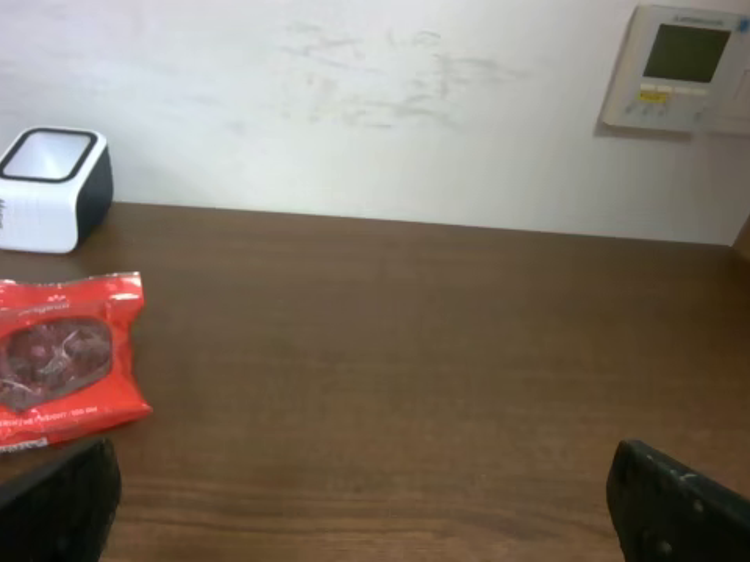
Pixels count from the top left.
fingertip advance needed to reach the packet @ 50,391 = 16.6 cm
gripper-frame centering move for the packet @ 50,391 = left: 18.1 cm and down: 10.9 cm
